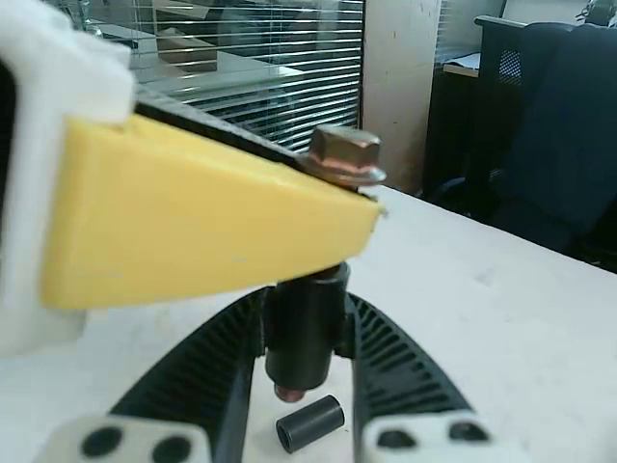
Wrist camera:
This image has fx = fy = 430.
Q1. Distance between the spare sleeve at column 310, row 422 and the surface at column 532, row 277 please
Report lengths in centimeters. Digits only.
A1. 26.2

Q2. how far apart the surface at column 351, row 118 and the surface at column 349, row 155
Report lengths in centimeters. Digits only.
A2. 162.4

Q3. Estimate how far from the lens the surface at column 452, row 151 is. Report lengths in centimeters. Digits only.
A3. 222.2

Q4. Depth ordering question: the spare sleeve at column 310, row 422 in front of the surface at column 351, row 118 relative to the camera?
A4. yes

Q5. Work out how far the surface at column 532, row 277 is from the camera's viewpoint. Report lengths in centimeters. Digits only.
A5. 39.5

Q6. What's the camera depth reading for the surface at column 349, row 155, in centimeters? Digits only.
A6. 9.5

Q7. Distance of the surface at column 314, row 202 from camera < 3.4 cm?
A7. no

